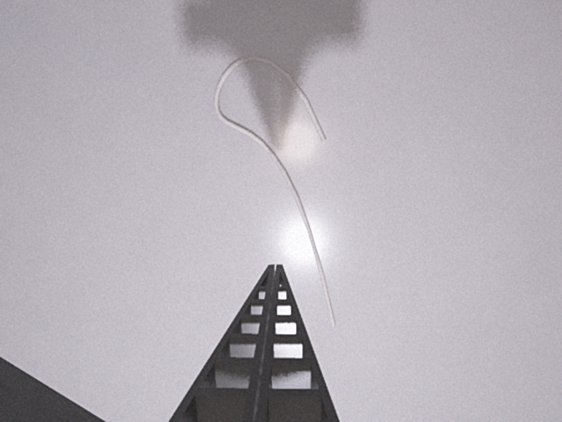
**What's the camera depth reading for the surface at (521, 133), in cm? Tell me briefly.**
About 24.1 cm.

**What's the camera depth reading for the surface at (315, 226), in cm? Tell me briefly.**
About 27.5 cm.

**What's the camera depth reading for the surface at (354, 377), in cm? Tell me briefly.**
About 32.2 cm.

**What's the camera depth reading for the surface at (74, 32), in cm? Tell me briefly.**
About 23.9 cm.

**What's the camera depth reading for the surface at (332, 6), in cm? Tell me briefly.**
About 22.3 cm.

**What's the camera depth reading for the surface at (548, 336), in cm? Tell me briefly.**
About 29.4 cm.

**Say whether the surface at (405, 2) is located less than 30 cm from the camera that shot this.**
Yes

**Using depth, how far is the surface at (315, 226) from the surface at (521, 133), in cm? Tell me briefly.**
Around 18.6 cm.

